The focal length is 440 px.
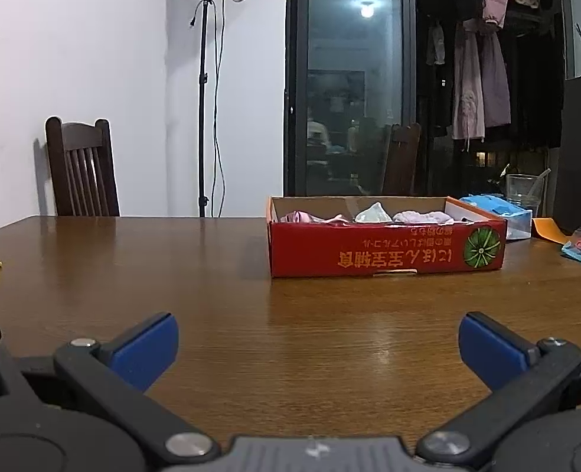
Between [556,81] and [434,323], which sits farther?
[556,81]

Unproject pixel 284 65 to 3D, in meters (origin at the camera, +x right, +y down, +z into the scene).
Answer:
(-0.038, -0.835, 2.059)

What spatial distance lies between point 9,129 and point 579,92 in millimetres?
1219

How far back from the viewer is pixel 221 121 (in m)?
2.103

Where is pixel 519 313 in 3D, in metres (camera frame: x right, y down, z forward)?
(0.241, 0.086, 0.419)

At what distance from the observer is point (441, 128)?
3498mm

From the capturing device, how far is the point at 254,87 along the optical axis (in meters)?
2.071

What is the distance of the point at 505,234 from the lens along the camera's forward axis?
557 millimetres

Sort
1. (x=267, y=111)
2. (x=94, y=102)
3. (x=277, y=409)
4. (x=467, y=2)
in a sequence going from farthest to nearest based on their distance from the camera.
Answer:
(x=467, y=2) > (x=267, y=111) > (x=94, y=102) > (x=277, y=409)

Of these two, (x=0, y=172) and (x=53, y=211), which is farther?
(x=53, y=211)

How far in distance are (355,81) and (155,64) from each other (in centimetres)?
103.6

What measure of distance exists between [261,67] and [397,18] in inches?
31.28

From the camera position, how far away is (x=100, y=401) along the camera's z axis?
0.245 ft

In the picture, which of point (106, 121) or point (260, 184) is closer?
point (106, 121)

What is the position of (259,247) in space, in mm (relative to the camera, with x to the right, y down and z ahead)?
(-49, 18, 702)

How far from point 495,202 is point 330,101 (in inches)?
64.54

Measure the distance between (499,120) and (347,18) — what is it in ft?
5.508

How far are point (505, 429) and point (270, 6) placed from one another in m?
2.254

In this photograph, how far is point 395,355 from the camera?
356 mm

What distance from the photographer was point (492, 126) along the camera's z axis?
313.3 centimetres

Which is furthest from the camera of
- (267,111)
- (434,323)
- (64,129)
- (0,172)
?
(267,111)

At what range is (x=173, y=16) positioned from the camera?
197.1cm

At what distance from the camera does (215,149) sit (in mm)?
2117
